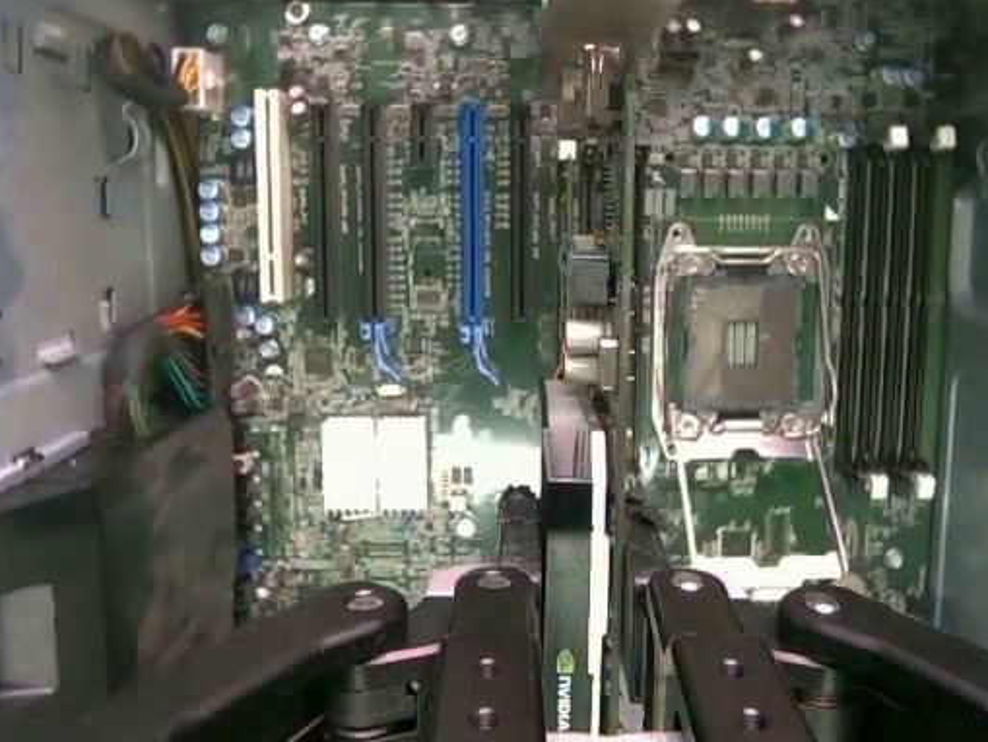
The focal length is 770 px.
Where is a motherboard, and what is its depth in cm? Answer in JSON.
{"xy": [707, 245], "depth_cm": 32.8}
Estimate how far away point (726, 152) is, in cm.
32.4
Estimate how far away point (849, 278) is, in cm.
32.8
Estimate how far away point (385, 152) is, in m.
0.32
